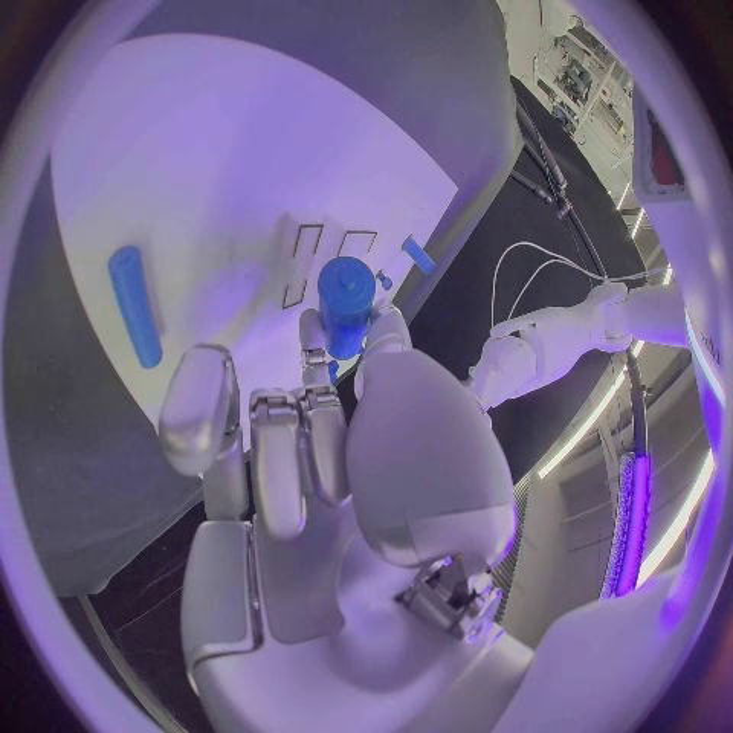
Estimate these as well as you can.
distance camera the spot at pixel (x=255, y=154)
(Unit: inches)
About 2.6 in
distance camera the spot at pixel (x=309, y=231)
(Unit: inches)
About 4.4 in
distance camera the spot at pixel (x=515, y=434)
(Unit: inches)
About 35.3 in
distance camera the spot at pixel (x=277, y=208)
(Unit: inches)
About 3.7 in
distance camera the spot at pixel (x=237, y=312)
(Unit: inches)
About 4.7 in
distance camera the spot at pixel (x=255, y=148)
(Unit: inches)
About 2.5 in
